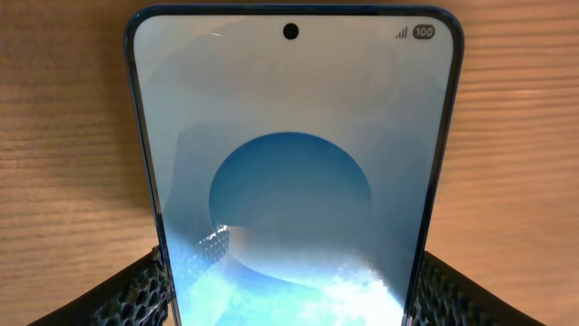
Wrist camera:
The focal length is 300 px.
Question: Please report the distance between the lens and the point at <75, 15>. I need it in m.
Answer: 0.085

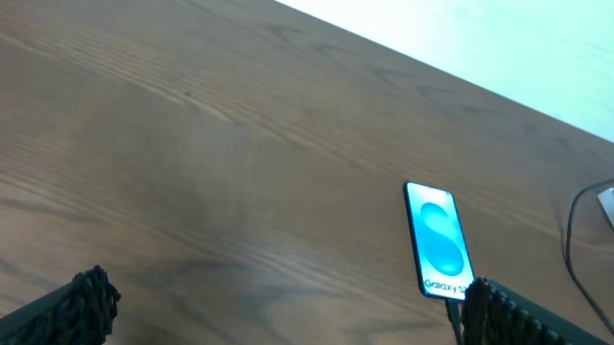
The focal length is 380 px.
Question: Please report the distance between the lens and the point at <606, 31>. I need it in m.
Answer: 0.682

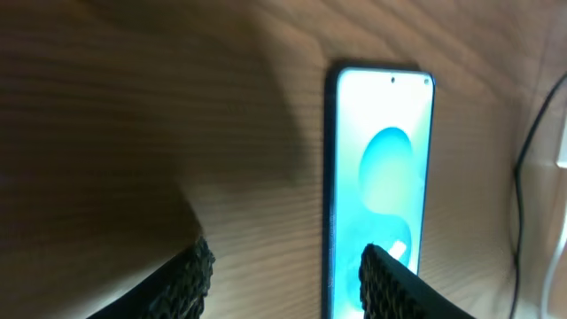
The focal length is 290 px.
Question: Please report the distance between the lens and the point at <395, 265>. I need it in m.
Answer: 0.077

